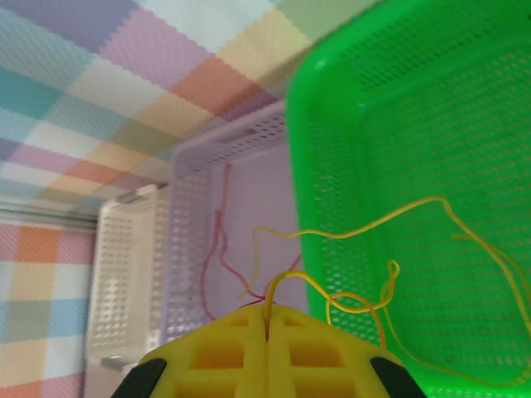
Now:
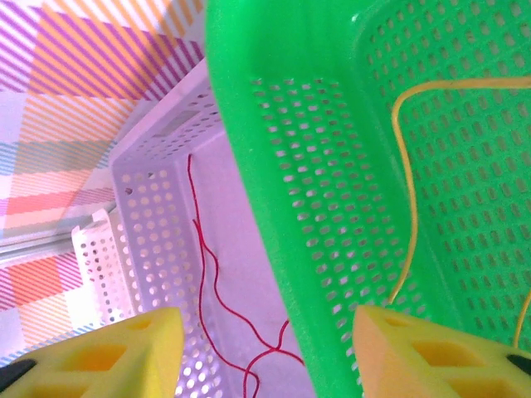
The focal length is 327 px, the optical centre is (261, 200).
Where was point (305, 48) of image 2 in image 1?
[333, 112]
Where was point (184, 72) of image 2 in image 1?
[255, 108]
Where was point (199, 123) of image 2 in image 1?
[251, 141]
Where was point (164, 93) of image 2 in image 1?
[234, 117]
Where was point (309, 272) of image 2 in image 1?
[315, 213]
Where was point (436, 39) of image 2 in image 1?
[398, 125]
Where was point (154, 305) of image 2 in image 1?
[173, 261]
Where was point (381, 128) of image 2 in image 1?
[363, 164]
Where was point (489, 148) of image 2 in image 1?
[414, 181]
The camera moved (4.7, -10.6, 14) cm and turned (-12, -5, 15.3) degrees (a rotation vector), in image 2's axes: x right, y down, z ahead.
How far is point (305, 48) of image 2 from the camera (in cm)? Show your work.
Match in image 1: (333, 112)
Lens distortion: small
With the camera's turn undone = (333, 112) rotated by (12, 5, -15.3) degrees = (333, 8)
Parallax in y = 8 - 48 = -40 px
Pixels from centre = 8 - 200 = -192 px
Depth = (focal length × move down - pixels from centre × move ahead) / parallax = (327 × (-10.6) - (-192) × 14) / (-40) = (-3466.2 - (-2688)) / (-40) = -778.2 / (-40) = 19.5 cm
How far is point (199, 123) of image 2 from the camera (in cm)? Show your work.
Match in image 1: (251, 141)
Lens distortion: small
With the camera's turn undone = (251, 141) rotated by (12, 5, -15.3) degrees = (254, 69)
Parallax in x = 254 - 199 = 55 px
Pixels from centre = 254 - 261 = -7 px
Depth = (focal length × move right - pixels from centre × move ahead) / parallax = (327 × 4.7 - (-7) × 14) / 55 = (1536.9 - (-98)) / 55 = 1634.9 / 55 = 29.7 cm
